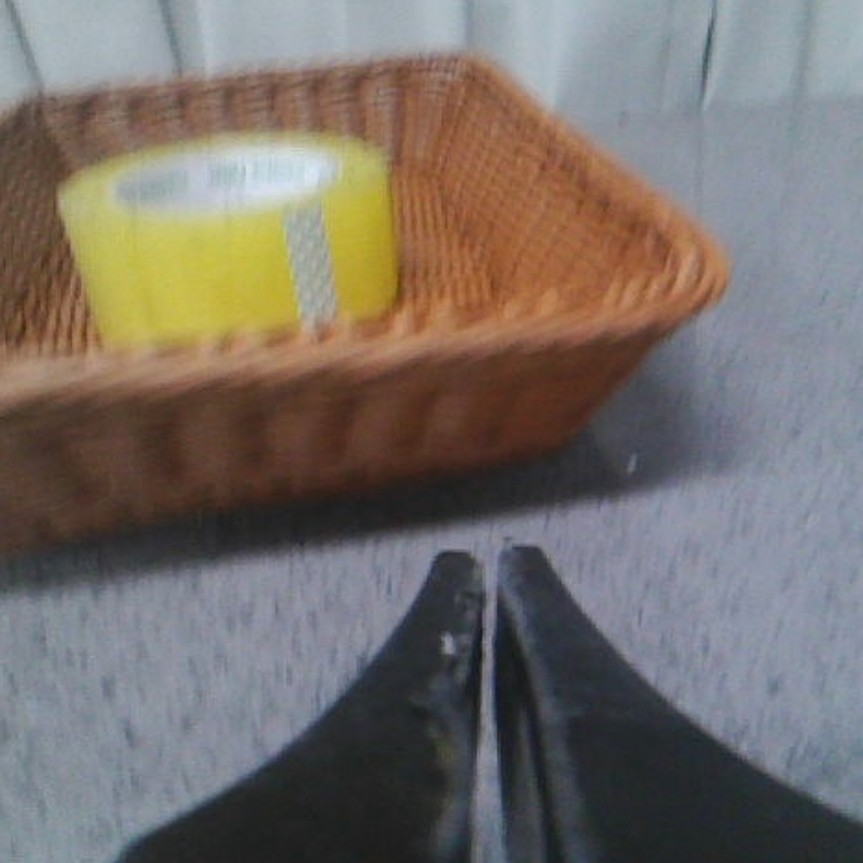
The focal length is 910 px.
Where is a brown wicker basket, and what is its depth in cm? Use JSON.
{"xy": [546, 268], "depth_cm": 31.7}
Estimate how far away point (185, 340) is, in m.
0.195
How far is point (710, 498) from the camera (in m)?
0.251
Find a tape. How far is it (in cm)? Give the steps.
Pixel: (220, 233)
Opposite edges: (73, 251), (390, 217)
Span in pixels = √((390 − 73)² + (251 − 217)²) = 319 px
Actual span ≈ 10.4 cm
Distance = focal length × actual span / span in pixels = 910 × 10.4 / 319 = 29.7 cm
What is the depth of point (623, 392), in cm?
30.2
